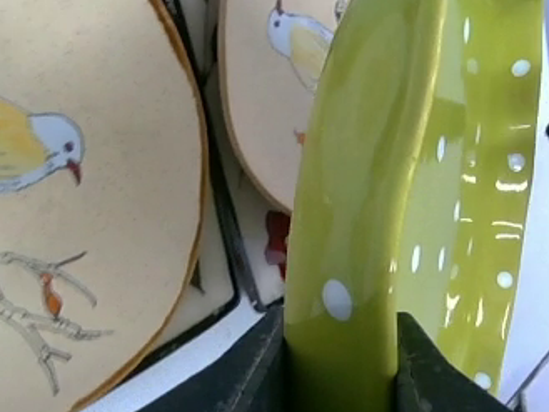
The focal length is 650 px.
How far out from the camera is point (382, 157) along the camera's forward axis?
11.1 centimetres

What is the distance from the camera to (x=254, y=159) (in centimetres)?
30.5

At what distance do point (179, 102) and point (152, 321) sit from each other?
3.52 inches

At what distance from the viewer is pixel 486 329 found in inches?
9.92

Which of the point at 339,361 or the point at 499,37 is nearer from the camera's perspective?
the point at 339,361

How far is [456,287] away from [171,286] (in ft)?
0.385

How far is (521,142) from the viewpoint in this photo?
24.6 cm

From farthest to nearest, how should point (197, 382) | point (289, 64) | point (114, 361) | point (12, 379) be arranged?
point (289, 64) > point (114, 361) > point (12, 379) > point (197, 382)

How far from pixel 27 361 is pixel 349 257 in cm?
17.4

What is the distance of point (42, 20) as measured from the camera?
0.248 m

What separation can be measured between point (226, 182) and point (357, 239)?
0.204m

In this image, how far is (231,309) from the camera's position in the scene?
0.319 m

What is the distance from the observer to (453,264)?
0.242 metres

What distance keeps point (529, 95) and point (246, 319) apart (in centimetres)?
17.8

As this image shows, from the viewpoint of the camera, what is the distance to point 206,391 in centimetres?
9.6

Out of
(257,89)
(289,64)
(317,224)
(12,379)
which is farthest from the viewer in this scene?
(289,64)

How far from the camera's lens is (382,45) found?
0.117 m

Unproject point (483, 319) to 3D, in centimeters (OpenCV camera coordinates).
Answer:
(8.4, 4.6, 25.3)

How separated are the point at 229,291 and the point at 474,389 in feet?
0.763

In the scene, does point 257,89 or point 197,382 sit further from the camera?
point 257,89

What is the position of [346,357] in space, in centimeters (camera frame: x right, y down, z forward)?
(1.3, 2.7, 11.4)

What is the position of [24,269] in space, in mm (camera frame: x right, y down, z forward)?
(-90, 23, 249)

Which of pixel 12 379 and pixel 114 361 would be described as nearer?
pixel 12 379
